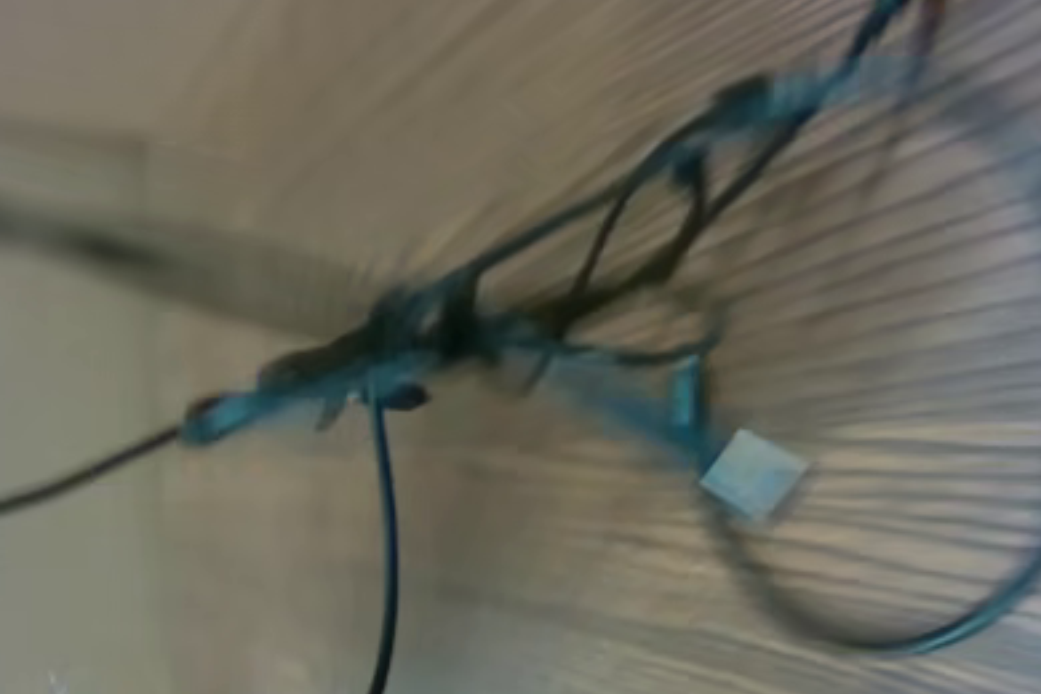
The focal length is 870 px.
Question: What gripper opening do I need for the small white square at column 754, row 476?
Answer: 2.6cm

